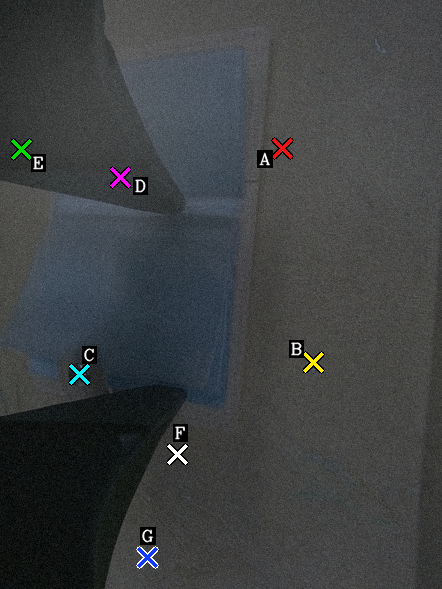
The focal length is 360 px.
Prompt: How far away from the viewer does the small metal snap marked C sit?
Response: about 17.3 cm

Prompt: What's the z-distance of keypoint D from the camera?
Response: about 10.6 cm

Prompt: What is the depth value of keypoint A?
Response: about 13.8 cm

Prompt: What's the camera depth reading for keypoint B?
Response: about 13.6 cm

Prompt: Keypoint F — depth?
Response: about 15.7 cm

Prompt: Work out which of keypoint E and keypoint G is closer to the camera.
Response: keypoint E

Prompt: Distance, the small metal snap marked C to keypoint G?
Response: about 9.0 cm

